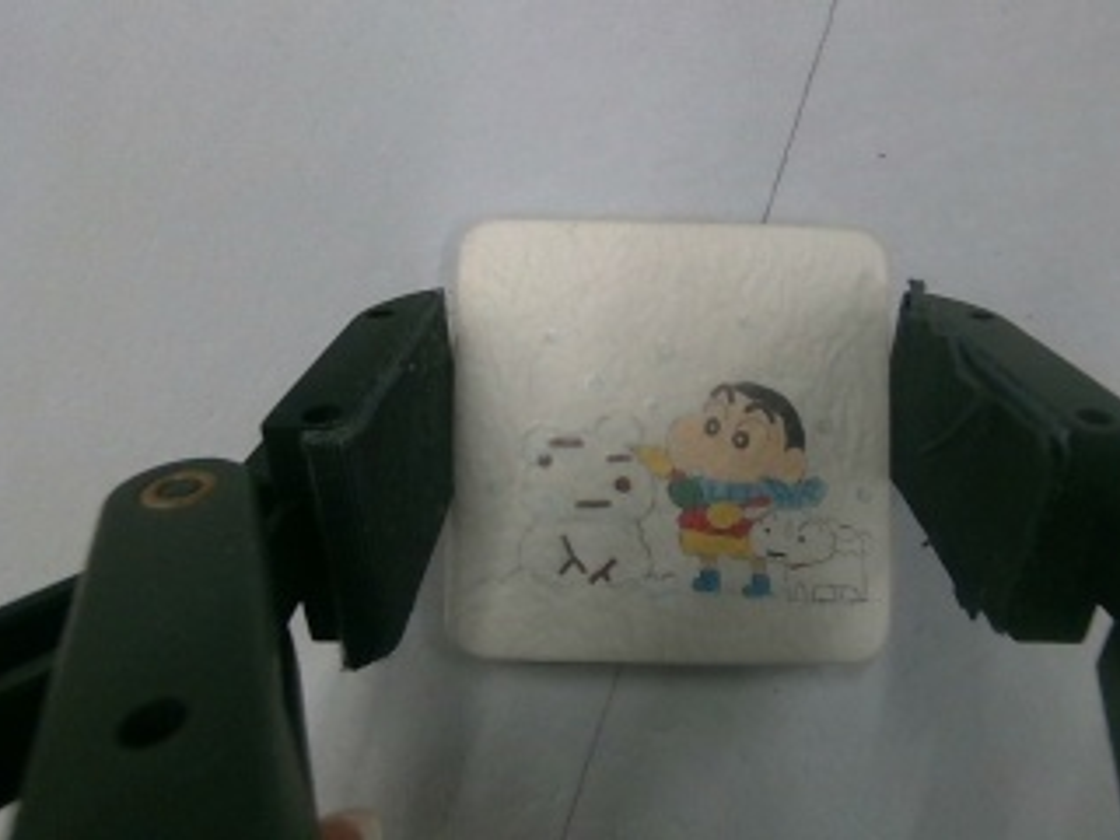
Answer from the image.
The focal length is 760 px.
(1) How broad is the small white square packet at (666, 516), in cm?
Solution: 5.1
